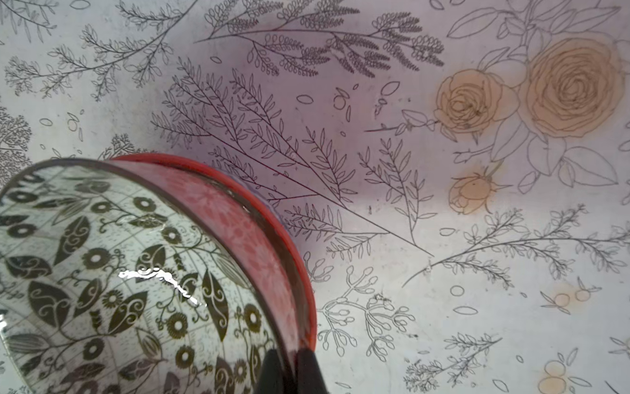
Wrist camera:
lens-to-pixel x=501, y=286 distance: 0.170 m
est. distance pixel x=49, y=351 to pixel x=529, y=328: 0.220 m
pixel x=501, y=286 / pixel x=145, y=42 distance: 0.212 m
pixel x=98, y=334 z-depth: 0.134 m
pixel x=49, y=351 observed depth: 0.122 m
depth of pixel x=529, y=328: 0.174 m
